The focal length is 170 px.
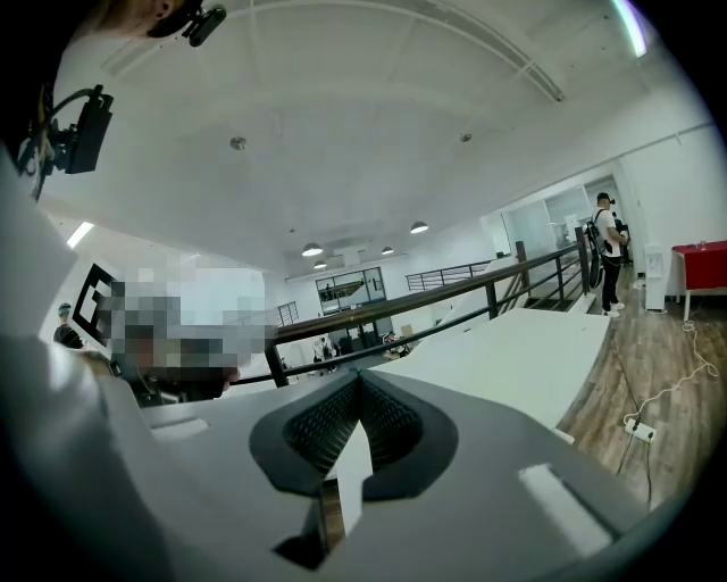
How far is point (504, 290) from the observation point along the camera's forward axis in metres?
3.050

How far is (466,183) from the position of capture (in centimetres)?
352.3

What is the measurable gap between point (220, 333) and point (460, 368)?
27.56 inches

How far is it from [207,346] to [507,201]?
471.4 cm

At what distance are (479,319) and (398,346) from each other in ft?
8.565

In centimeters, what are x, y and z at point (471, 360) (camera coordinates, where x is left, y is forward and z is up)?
(-42.6, 58.0, -28.4)

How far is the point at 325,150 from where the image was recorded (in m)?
2.504

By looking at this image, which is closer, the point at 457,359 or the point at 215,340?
the point at 215,340

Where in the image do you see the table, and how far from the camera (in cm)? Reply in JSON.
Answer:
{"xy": [512, 354], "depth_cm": 51.3}

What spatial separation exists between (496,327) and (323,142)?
3.360 meters

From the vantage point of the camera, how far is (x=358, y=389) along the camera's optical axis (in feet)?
0.322

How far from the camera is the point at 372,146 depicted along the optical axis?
8.670 ft

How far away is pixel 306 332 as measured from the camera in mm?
802

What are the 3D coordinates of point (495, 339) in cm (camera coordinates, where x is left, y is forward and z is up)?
(-61.3, 66.3, -23.4)

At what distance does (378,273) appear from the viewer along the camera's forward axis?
7296mm

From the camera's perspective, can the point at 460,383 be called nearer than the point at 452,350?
Yes

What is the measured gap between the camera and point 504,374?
43.2 cm

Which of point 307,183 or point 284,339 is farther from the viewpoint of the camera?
point 307,183
